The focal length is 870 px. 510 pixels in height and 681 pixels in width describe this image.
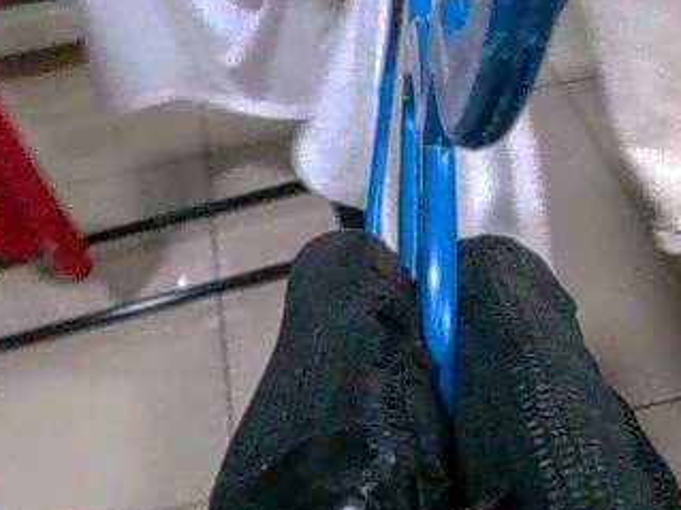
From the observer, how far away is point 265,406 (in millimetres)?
67

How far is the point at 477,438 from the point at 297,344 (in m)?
0.016

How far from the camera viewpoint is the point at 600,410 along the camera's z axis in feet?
0.213

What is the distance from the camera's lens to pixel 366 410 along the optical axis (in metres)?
0.063

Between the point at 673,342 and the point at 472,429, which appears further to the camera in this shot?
the point at 673,342

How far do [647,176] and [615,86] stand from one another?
4.4 cm

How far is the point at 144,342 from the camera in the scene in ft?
3.494

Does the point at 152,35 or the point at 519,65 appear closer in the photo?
the point at 519,65

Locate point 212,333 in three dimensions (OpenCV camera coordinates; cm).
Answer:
(-15.8, 9.7, 106.7)

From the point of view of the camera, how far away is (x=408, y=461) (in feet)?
0.202

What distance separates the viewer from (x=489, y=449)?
6.5cm

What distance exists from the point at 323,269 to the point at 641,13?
12.86 inches

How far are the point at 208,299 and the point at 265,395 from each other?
105.1 centimetres

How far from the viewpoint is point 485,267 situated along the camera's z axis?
3.27 inches

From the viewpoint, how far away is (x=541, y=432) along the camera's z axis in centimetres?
6.3

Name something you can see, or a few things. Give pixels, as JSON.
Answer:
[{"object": "blue hanger", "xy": [430, 167]}]

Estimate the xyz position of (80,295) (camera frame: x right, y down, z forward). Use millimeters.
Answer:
(-345, 53, 1144)
